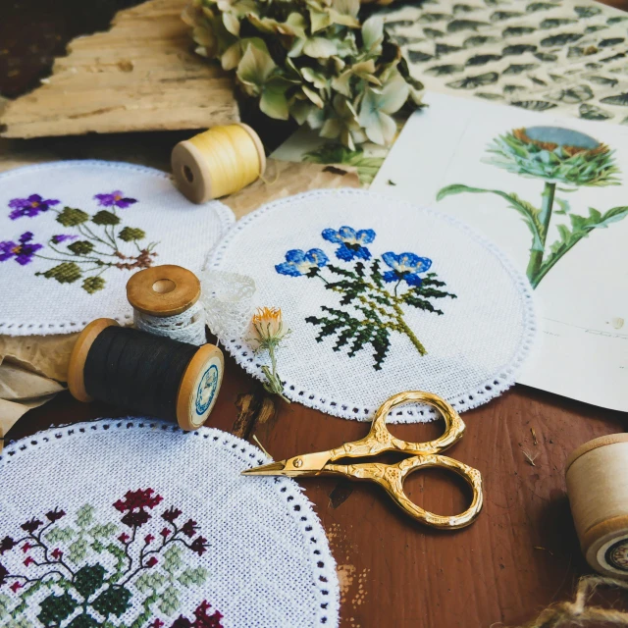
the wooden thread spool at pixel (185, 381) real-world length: 2 inches.
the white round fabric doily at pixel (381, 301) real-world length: 5 inches.
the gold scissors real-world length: 3 inches.
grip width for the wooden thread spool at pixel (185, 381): 1 inch.
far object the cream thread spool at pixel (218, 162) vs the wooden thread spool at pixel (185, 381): The cream thread spool.
